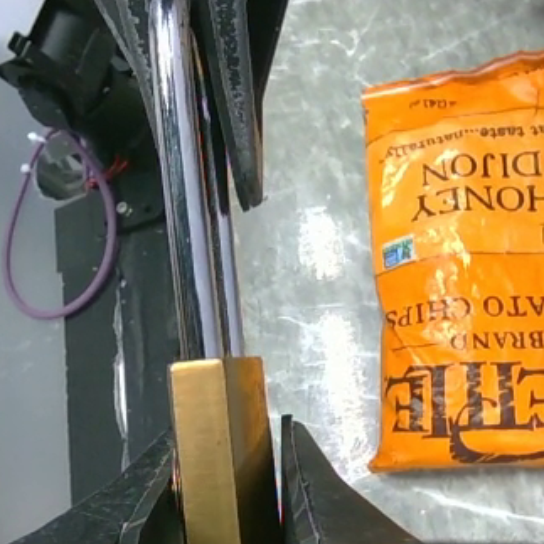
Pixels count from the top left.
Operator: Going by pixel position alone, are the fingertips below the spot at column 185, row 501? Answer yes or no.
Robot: No.
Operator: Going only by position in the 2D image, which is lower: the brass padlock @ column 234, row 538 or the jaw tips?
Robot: The brass padlock @ column 234, row 538.
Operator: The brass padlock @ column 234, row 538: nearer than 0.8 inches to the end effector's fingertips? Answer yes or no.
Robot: No.
